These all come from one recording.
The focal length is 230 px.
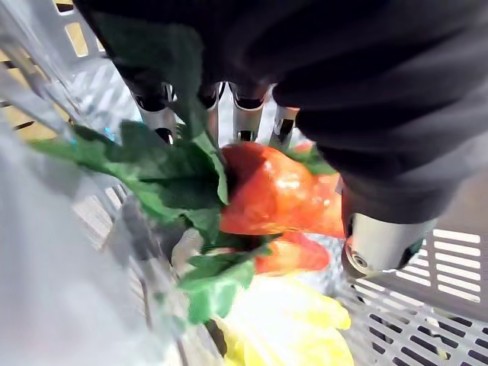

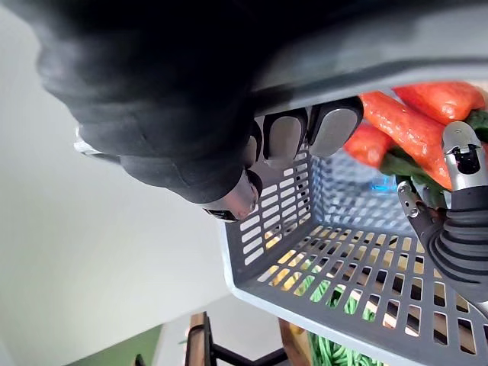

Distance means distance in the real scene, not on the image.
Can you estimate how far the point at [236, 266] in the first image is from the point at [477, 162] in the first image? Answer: 4.2 inches
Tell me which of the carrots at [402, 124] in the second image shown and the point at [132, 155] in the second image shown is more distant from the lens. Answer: the carrots at [402, 124] in the second image shown
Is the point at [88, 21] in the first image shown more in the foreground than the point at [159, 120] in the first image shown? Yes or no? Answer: yes
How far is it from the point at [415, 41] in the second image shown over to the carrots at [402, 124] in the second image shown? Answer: 10.7 inches
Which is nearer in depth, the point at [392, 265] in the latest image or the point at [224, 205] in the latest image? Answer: the point at [224, 205] in the latest image
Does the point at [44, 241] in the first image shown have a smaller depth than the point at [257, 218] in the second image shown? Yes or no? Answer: yes
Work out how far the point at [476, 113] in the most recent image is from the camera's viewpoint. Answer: 9.9 inches
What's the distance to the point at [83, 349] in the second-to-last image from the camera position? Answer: 4.4 inches
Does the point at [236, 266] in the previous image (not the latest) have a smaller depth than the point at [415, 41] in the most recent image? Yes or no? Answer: no
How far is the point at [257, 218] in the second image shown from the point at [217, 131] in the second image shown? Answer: 10.8 inches
